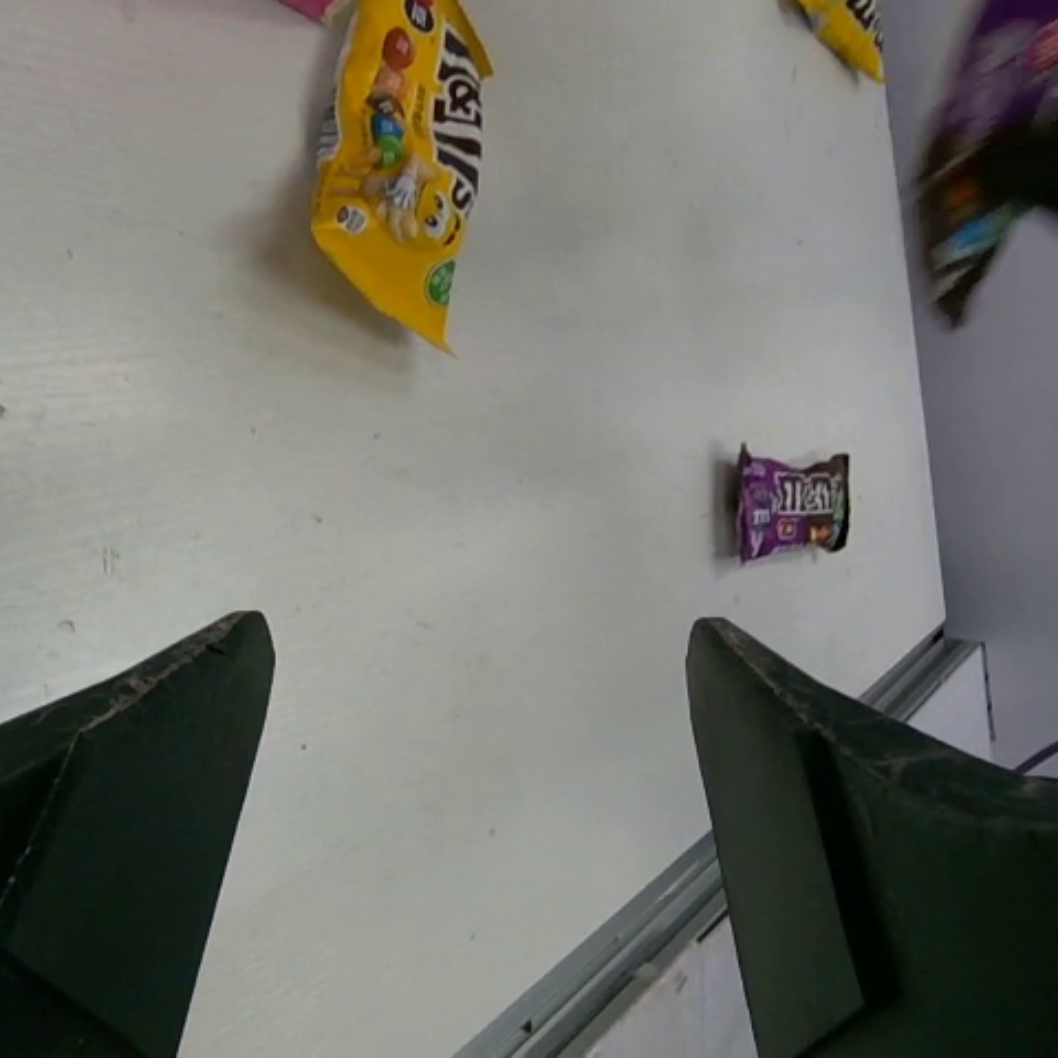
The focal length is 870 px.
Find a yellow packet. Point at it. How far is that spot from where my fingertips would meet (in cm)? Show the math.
Where the fingertips would meet: pixel (474, 635), depth ~ 14.9 cm
Yellow packet: pixel (402, 133), depth ~ 27.0 cm
Ahead = object depth - fingertip depth = 27.0 - 14.9 = 12.1 cm
Right of the fingertips ~ -2.7 cm
Down from the fingertips ~ -14.3 cm
Straight-line distance = sqrt(ahead**2 + right**2 + down**2) = sqrt(12.1**2 + (-2.7)**2 + (-14.3)**2) = 18.9 cm
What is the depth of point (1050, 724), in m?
0.741
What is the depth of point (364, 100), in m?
0.271
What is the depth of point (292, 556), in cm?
26.9
